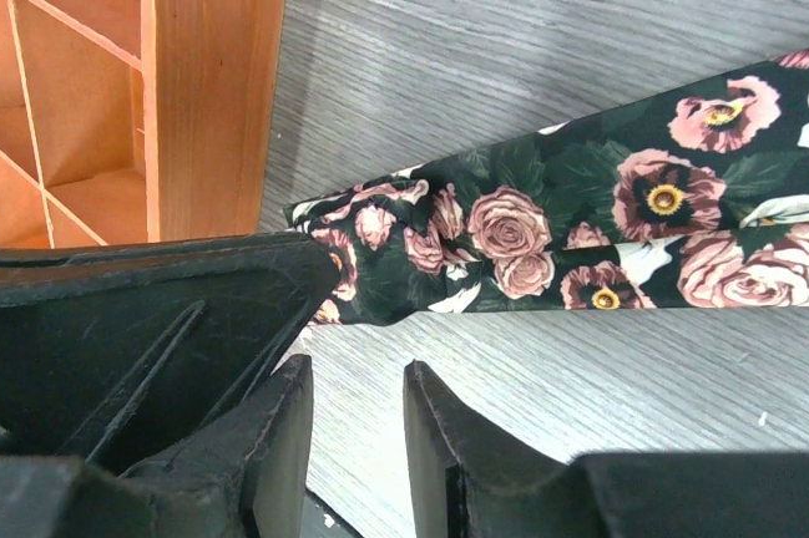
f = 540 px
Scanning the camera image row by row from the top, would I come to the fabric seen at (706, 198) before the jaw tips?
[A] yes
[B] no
[A]
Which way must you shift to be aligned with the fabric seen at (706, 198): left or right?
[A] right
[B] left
[A]
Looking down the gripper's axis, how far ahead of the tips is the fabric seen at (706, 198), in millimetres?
6 millimetres.
